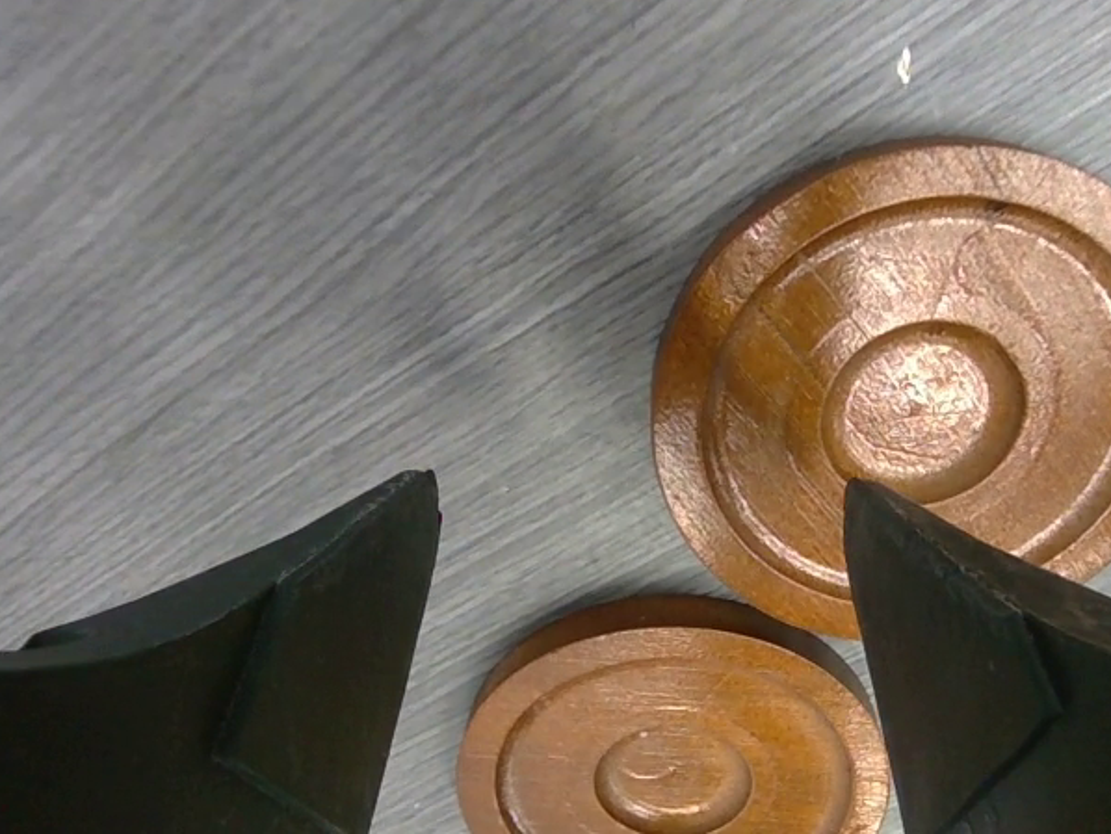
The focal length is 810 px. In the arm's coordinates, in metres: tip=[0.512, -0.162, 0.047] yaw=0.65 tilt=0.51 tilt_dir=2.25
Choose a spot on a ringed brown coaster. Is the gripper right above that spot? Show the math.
Ringed brown coaster: pixel (933, 337)
Spot straight below the gripper: (641, 446)
Offset right in the picture: about 0.057 m
Offset up in the picture: about 0.024 m
Picture right, in the arm's axes = (cos(yaw), sin(yaw)) = (cos(0.65), sin(0.65)) = (0.796, 0.605)
Picture up, in the arm's axes = (-sin(yaw), cos(yaw)) = (-0.605, 0.796)
Move = offset right * picture right + offset up * picture up = 0.057 * (0.796, 0.605) + 0.024 * (-0.605, 0.796) = (0.031, 0.054) m
Goal = tip + move = (0.512, -0.162) + (0.031, 0.054) = (0.543, -0.108) m
Length of the move = sqrt(0.031^2 + 0.054^2) = 0.062 m
Lined up (within 0.02 m)? 0.062 >= 0.02, so no
